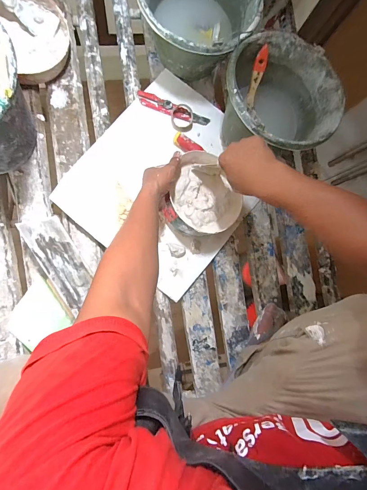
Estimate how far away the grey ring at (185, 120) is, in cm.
68.4
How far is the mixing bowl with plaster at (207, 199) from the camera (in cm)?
62.4
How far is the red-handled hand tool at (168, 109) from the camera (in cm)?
68.5
